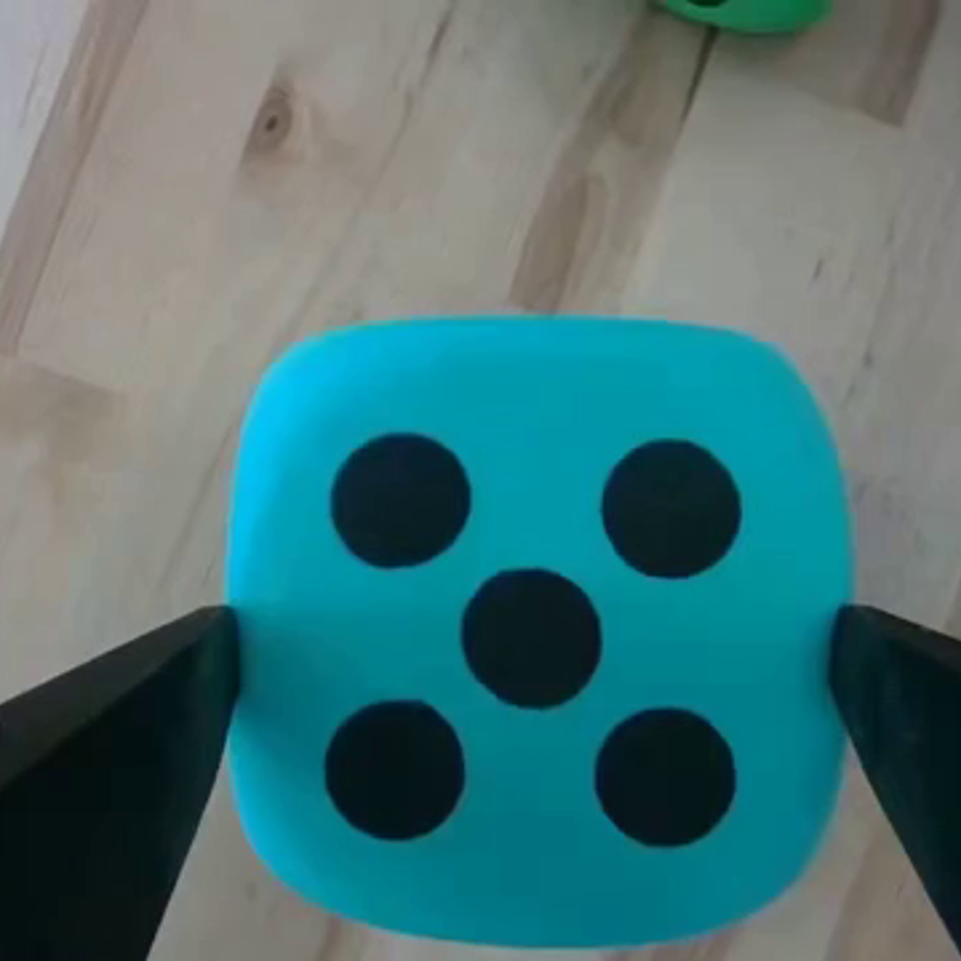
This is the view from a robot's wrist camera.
From the lens, the teal die is about 4.1 inches away.
